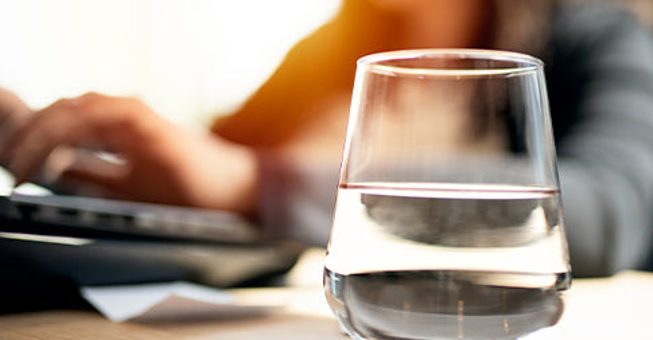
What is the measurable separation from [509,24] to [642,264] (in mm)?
521

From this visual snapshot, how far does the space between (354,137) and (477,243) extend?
0.20 feet

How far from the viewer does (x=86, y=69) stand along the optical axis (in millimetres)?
707

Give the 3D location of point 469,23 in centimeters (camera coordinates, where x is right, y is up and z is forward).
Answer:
(30, 31, 144)

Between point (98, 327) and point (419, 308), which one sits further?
point (98, 327)

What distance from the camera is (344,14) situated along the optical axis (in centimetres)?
182

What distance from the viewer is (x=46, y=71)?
584 millimetres

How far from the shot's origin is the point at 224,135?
5.22 feet

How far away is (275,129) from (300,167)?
0.93 metres

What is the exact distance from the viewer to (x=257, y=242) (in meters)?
0.50

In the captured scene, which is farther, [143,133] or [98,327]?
[143,133]

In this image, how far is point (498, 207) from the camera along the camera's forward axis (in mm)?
232

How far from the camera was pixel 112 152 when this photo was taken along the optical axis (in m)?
0.62

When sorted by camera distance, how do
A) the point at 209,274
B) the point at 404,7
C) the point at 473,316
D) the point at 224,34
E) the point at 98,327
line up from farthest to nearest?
the point at 224,34 → the point at 404,7 → the point at 209,274 → the point at 98,327 → the point at 473,316

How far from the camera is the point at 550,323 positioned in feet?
0.80

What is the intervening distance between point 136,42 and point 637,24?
34.3 inches

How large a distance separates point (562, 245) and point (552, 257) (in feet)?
0.03

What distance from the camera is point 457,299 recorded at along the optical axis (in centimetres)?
22

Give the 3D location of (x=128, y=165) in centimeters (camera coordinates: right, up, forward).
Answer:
(-19, 0, 63)

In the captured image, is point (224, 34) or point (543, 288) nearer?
point (543, 288)

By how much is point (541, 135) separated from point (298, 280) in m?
0.32

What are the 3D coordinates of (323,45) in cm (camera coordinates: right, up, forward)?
(-1, 36, 192)

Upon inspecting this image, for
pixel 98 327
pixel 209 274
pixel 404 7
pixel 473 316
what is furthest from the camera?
pixel 404 7
